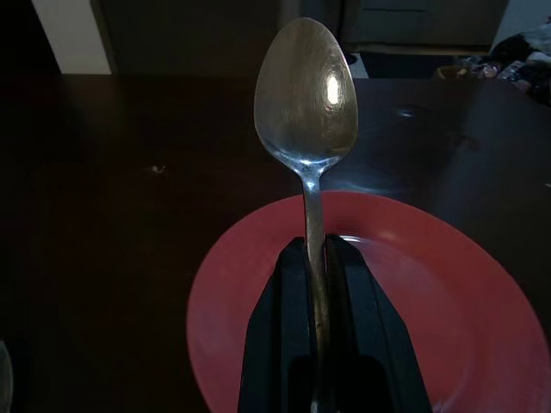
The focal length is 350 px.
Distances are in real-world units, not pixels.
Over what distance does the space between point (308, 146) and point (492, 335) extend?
0.530 ft

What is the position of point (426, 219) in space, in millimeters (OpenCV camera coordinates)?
(112, 14, 259)

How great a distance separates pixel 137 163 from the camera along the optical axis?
0.355m

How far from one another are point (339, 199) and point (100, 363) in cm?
19.3

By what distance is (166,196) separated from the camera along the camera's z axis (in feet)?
1.024

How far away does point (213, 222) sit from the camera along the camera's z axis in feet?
0.931

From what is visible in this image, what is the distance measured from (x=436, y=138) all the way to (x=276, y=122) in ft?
1.083

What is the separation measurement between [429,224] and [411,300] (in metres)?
0.065

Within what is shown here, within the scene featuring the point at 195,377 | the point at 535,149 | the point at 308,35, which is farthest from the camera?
the point at 535,149

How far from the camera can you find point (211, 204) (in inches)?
11.91

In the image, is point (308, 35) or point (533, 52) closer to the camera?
point (308, 35)

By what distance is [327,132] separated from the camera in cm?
12.8

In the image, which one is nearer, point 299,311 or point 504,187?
point 299,311

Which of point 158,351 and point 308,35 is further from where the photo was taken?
point 158,351

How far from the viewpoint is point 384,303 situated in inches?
3.04

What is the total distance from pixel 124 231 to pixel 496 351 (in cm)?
26.4

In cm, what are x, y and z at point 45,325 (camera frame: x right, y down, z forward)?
(-14.3, 7.7, 21.2)

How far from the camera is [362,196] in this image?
27.5 centimetres

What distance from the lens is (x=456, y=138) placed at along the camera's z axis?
400 mm

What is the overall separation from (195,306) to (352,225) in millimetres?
131

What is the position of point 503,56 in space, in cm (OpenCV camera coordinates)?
(80.1, -51.2, 122.7)

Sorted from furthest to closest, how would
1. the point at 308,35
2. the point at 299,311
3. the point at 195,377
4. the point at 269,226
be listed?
the point at 269,226
the point at 195,377
the point at 308,35
the point at 299,311

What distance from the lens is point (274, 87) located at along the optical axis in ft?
0.437
